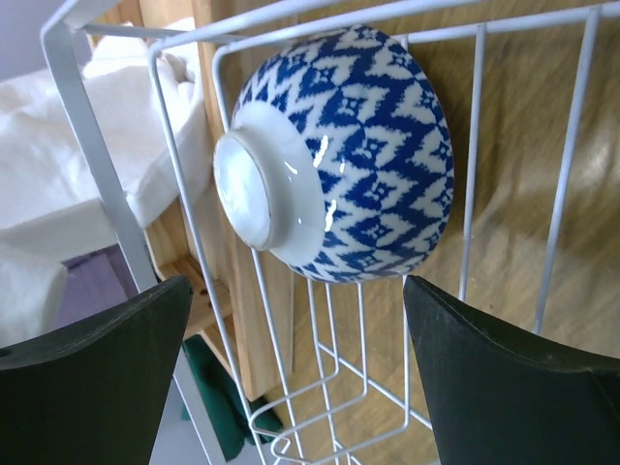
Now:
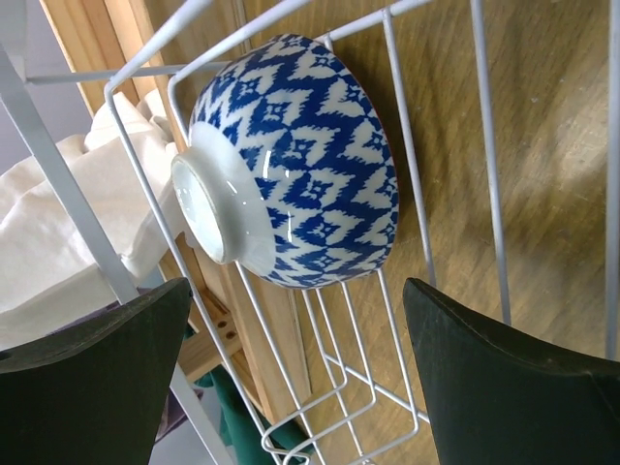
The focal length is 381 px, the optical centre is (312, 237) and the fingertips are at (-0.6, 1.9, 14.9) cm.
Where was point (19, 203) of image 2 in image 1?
[9, 121]
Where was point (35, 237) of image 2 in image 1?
[24, 159]
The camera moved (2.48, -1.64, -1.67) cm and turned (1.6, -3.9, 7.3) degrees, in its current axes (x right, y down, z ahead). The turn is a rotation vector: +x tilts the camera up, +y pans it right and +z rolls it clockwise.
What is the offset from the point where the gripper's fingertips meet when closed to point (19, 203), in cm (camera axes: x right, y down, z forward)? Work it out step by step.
Match in image 1: (9, 121)
Lens distortion: small
Corrected for the turn = (9, 121) rotated by (-1.6, 3.9, -7.3) degrees = (40, 173)
Parallax in y = 173 - 203 = -30 px
Pixels from centre = 173 - 237 = -64 px
Depth = (focal length * move down - pixels from centre * move ahead) / parallax = (381 * (-1.64) - (-64) * (-1.67)) / (-30) = (-624.84 - 106.88) / (-30) = -731.72 / (-30) = 24.4 cm
Right of the camera ≈ -19.0 cm
Down from the camera ≈ -2.2 cm
Offset = (right, down, depth) - fingertips = (-19.0, -2.2, 24.4) - (-0.6, 1.9, 14.9) = (-18.4, -4.1, 9.5) cm
Is that point where the fingertips would close? no
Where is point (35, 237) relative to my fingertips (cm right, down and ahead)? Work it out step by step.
Match in image 1: (24, 159)
Lens distortion: small
Corrected for the turn = (24, 159) rotated by (-1.6, 3.9, -7.3) degrees = (57, 207)
Parallax in y = 207 - 237 = -30 px
Pixels from centre = 207 - 237 = -30 px
Depth = (focal length * move down - pixels from centre * move ahead) / parallax = (381 * (-1.64) - (-30) * (-1.67)) / (-30) = (-624.84 - 50.1) / (-30) = -674.94 / (-30) = 22.5 cm
Right of the camera ≈ -16.6 cm
Down from the camera ≈ 0.0 cm
Offset = (right, down, depth) - fingertips = (-16.6, 0.0, 22.5) - (-0.6, 1.9, 14.9) = (-16.0, -1.9, 7.6) cm
Is that point where the fingertips would close? no
